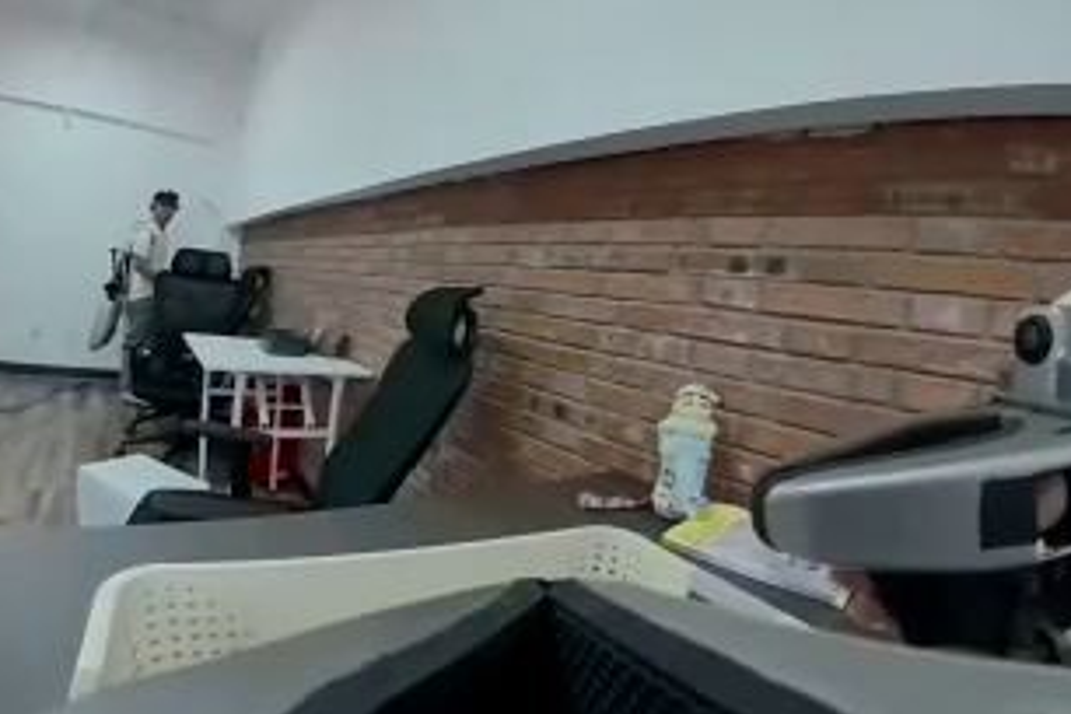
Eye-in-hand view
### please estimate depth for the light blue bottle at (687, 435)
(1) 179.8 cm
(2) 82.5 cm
2

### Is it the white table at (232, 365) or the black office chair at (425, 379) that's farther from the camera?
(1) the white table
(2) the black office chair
1

